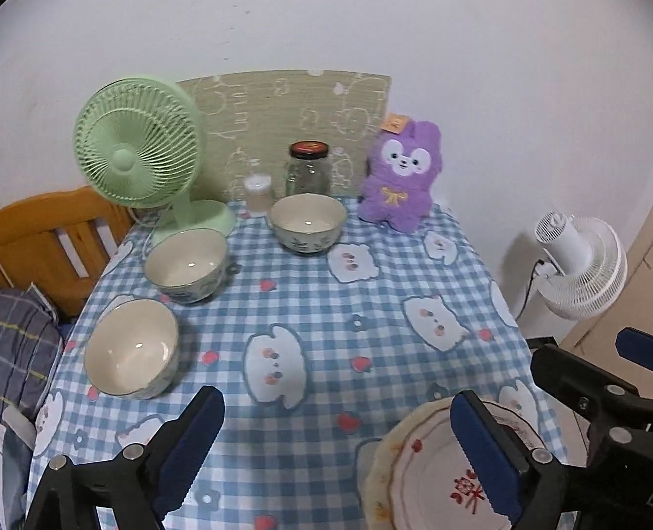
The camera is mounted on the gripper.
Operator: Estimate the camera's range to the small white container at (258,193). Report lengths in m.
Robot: Roughly 0.547 m.
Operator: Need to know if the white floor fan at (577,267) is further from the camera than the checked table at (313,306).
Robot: yes
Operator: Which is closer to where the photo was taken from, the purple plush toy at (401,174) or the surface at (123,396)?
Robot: Should be the surface at (123,396).
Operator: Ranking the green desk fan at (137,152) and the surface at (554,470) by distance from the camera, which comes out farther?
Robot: The green desk fan at (137,152) is deeper.
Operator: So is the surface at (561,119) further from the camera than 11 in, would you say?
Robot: yes
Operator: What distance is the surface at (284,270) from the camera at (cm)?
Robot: I'd estimate 46.8 cm.
